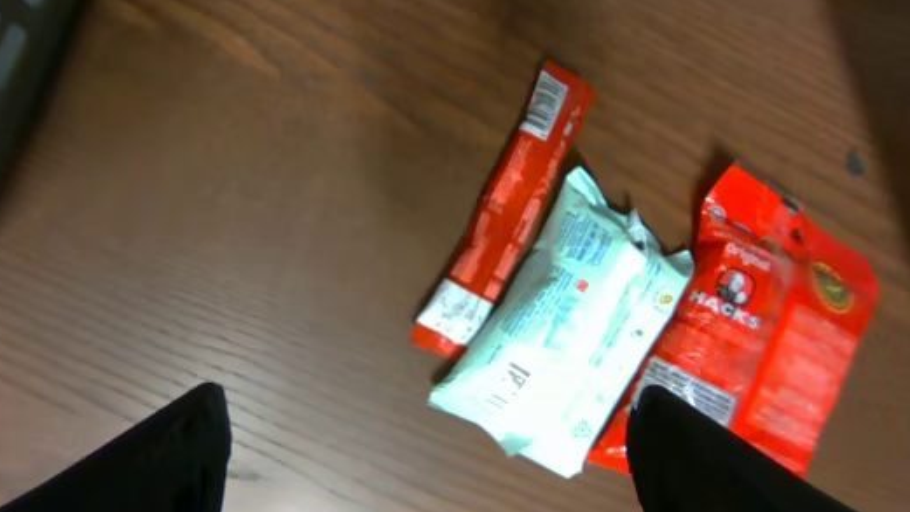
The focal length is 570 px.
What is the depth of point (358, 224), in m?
0.28
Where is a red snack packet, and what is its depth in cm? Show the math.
Pixel: (753, 353)
Endpoints: (674, 318), (839, 393)
Size in pixels = √((839 - 674)² + (393 - 318)²) = 181 px
Actual size ≈ 9.3 cm
Distance = focal length × actual size / size in pixels = 570 × 9.3 / 181 = 29.3 cm
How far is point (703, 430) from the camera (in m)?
0.07
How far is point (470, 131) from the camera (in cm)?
28.7
